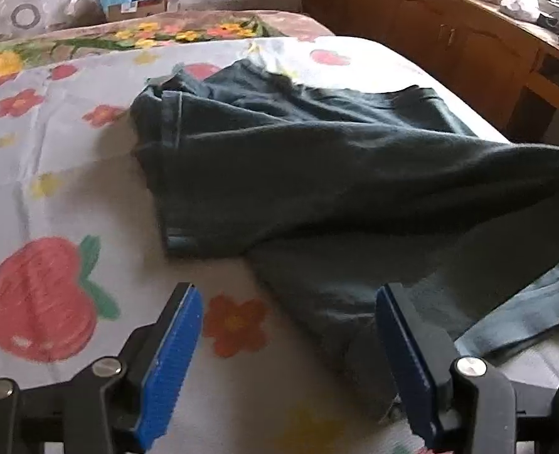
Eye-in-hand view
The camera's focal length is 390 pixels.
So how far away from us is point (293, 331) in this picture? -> ~18.1cm
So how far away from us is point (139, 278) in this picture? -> ~19.0cm
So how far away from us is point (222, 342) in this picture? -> ~17.3cm
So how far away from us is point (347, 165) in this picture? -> ~20.4cm
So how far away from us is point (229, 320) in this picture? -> ~18.2cm
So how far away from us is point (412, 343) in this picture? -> ~8.8cm
